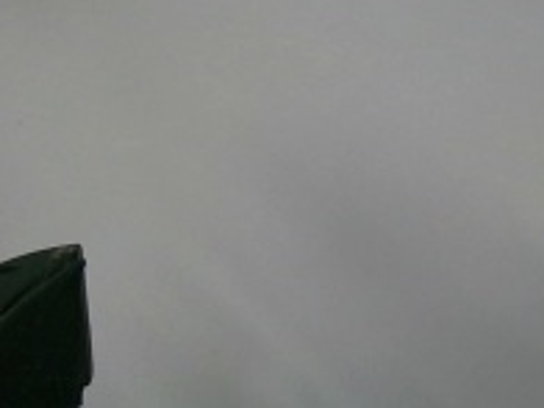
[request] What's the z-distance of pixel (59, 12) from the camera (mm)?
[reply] 248 mm.
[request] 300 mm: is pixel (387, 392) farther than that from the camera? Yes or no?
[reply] No.
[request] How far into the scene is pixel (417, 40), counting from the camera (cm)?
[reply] 21.1 cm.
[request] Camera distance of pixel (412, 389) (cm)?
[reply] 13.5 cm.
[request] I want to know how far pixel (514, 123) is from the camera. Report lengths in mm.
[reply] 182 mm.
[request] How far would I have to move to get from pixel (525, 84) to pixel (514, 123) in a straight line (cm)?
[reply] 1.9 cm.
